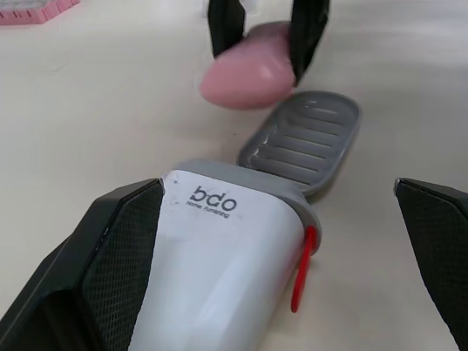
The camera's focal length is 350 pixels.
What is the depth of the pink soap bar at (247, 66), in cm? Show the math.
Actual size ≈ 4.3 cm
Edges: (205, 72), (290, 62)
Apparent size = √((290 - 205)² + (72 - 62)²) = 86 px
Distance from the camera = focal length × actual size / apparent size = 350 × 4.3 / 86 = 17.5 cm
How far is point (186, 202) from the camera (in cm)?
13.3
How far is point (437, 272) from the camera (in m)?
0.082
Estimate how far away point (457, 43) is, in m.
0.282
